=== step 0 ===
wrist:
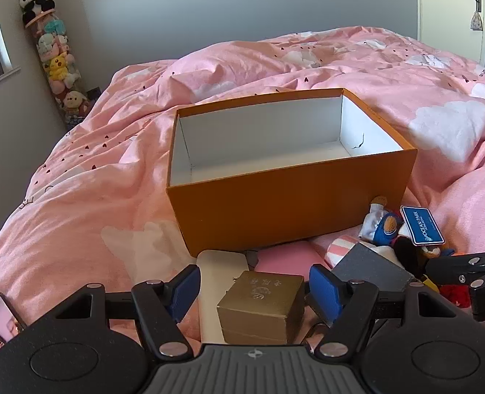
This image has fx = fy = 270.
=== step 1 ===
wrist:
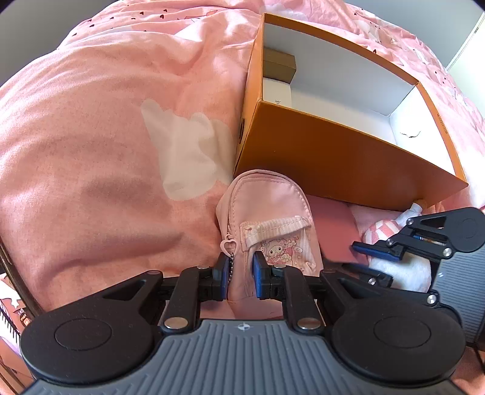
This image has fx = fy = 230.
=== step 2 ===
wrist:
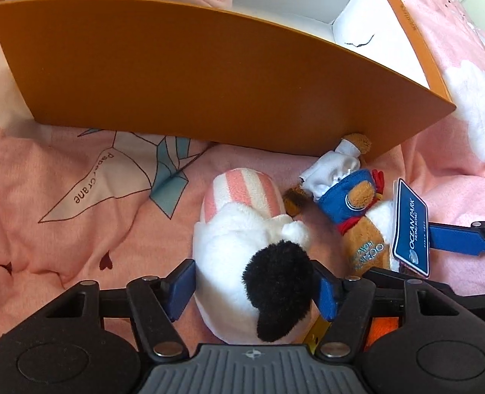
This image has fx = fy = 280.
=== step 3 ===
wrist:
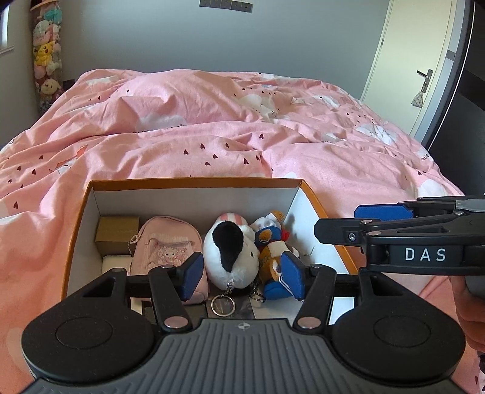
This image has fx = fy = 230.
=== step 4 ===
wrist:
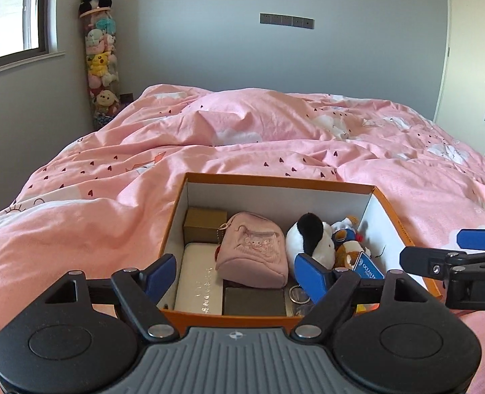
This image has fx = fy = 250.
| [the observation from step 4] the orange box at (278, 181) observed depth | 35 cm. |
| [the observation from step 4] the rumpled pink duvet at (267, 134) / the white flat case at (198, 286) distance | 49 cm. |
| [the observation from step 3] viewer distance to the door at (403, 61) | 150 cm. |
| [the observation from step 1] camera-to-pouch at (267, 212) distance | 18 cm. |
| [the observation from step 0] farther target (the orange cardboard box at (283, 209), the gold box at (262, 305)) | The orange cardboard box. |
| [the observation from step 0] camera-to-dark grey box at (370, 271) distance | 20 cm. |
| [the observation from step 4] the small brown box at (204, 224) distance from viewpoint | 34 cm. |
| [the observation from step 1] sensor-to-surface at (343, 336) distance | 5 cm. |
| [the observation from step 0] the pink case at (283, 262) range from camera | 32 cm. |
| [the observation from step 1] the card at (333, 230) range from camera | 23 cm. |
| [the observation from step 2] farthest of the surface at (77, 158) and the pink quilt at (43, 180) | The surface at (77, 158). |
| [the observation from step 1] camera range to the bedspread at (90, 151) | 12 cm. |
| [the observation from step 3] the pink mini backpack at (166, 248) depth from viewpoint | 26 cm. |
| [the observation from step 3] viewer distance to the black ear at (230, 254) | 24 cm. |
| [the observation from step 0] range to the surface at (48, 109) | 159 cm. |
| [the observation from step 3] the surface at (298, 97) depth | 100 cm. |
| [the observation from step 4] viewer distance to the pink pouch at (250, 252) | 30 cm. |
